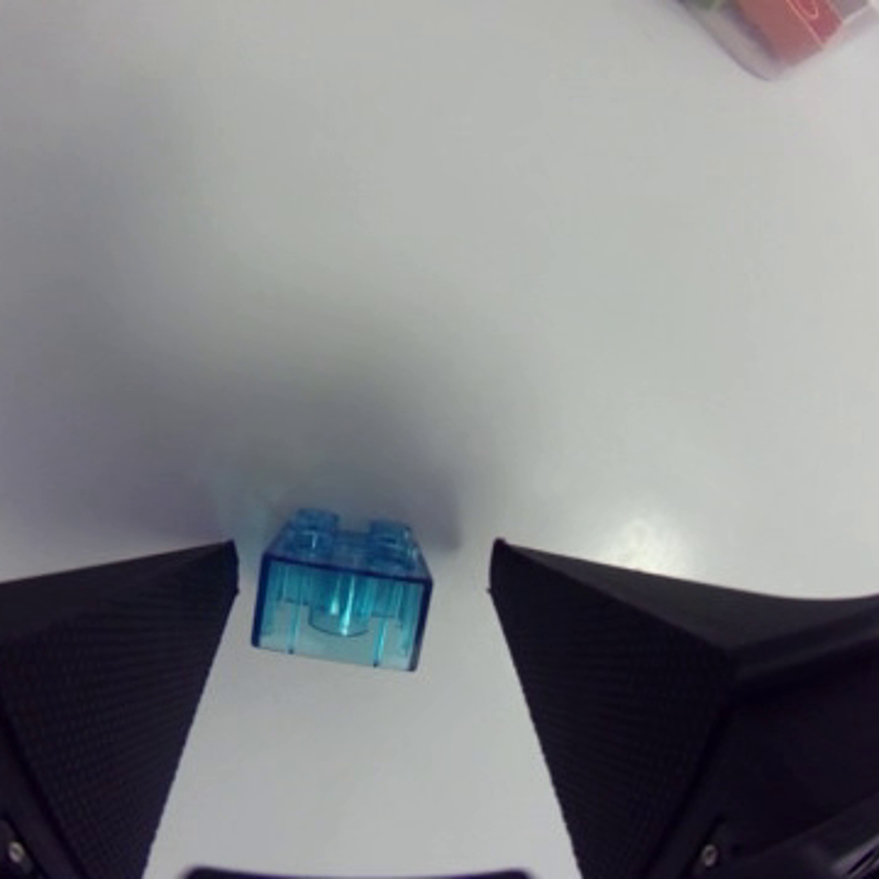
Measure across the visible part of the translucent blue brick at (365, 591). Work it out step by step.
True size ~ 3.1 cm
Opposite edges: (260, 576), (427, 601)
Size in pixels = sqrt((427 - 260)**2 + (601 - 576)**2) = 169 px
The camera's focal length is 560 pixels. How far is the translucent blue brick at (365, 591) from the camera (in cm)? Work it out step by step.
Distance = focal length * true size / size in pixels = 560 * 3.1 / 169 = 10.3 cm
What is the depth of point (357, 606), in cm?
9.7
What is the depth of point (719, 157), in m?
0.128
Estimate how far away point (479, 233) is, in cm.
12.7
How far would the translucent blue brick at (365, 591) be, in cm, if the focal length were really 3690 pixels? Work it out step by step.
Distance = focal length * true size / size in pixels = 3690 * 3.1 / 169 = 67.7 cm
